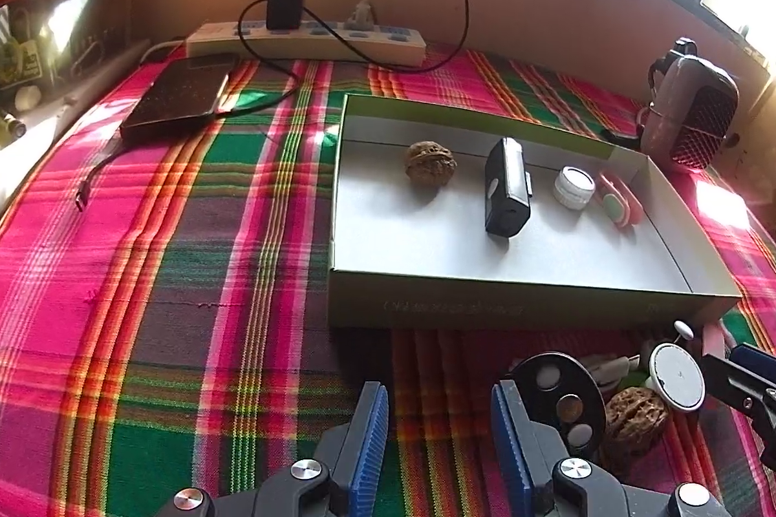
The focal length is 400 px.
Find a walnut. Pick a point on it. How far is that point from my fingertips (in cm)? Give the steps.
Where the fingertips would meet: at (437, 395), depth ≈ 13.1 cm
Walnut: at (429, 162), depth ≈ 21.4 cm
Forward = object depth - fingertip depth = 21.4 - 13.1 = 8.3 cm
Right of the fingertips ≈ -0.5 cm
Down from the fingertips ≈ -10.6 cm
Distance = √(forward² + right² + down²) = √(8.3² + (-0.5)² + (-10.6)²) = 13.5 cm
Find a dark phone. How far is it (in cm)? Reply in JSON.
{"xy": [184, 95], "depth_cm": 23.1}
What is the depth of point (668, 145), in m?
0.334
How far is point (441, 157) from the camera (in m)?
0.216
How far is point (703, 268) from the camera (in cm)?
22.9
